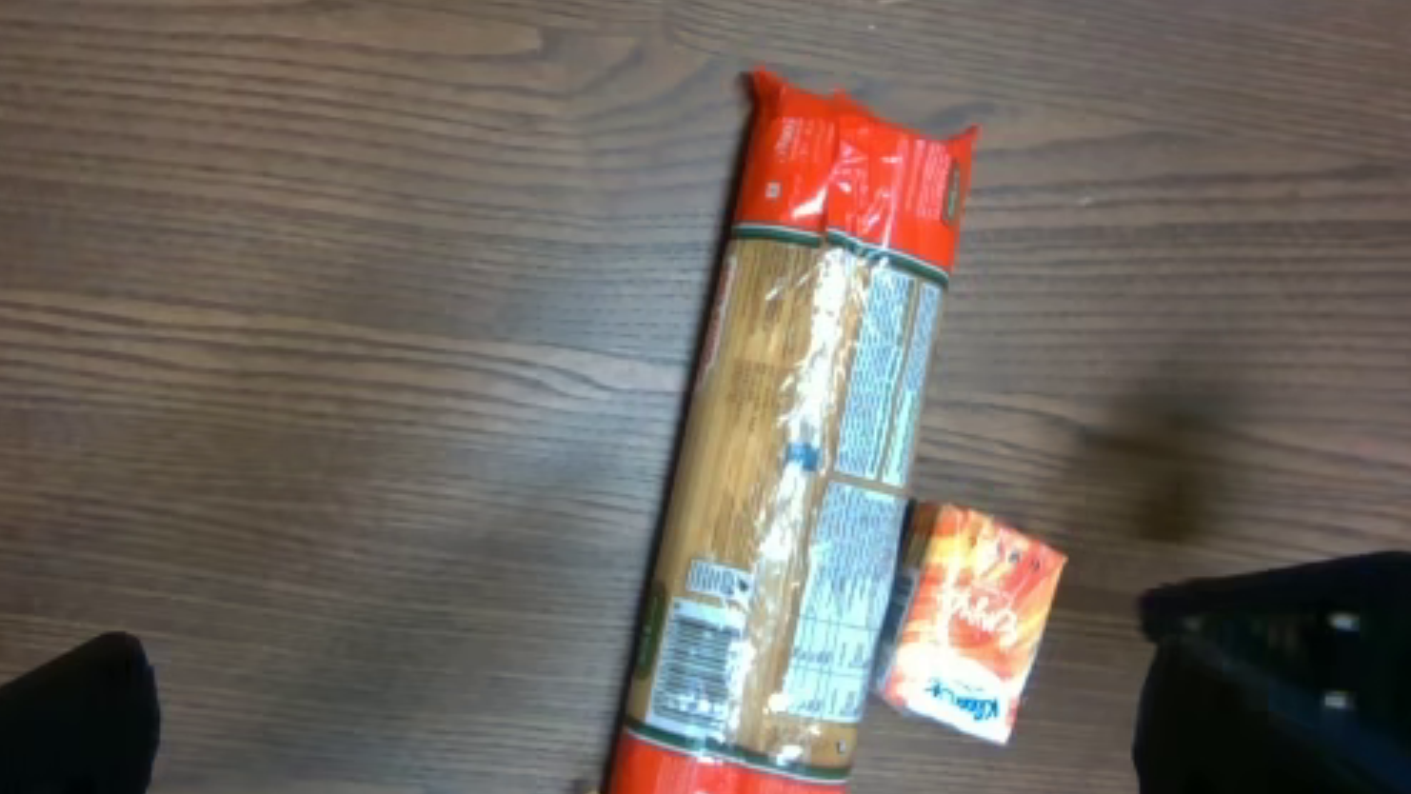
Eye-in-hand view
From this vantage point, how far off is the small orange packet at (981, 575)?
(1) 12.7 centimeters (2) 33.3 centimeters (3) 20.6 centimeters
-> 2
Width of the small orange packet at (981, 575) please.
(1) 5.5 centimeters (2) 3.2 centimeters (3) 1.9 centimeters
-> 1
